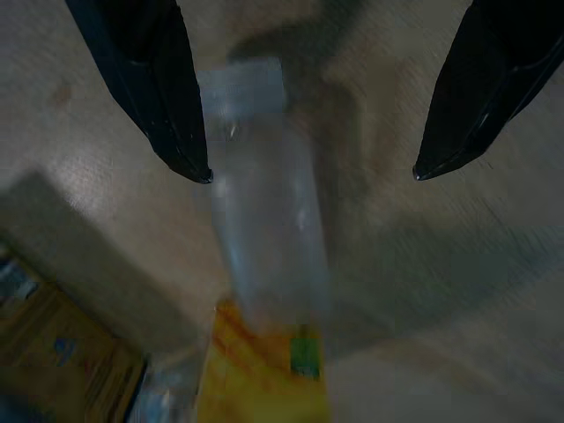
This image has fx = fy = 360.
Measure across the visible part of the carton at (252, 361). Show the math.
Real size ≈ 6.4 cm
Endpoints: (205, 361), (322, 361)
Size in the image = 322 - 205 = 117 px
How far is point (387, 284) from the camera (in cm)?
22.3
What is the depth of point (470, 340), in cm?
24.7
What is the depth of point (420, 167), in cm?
10.7
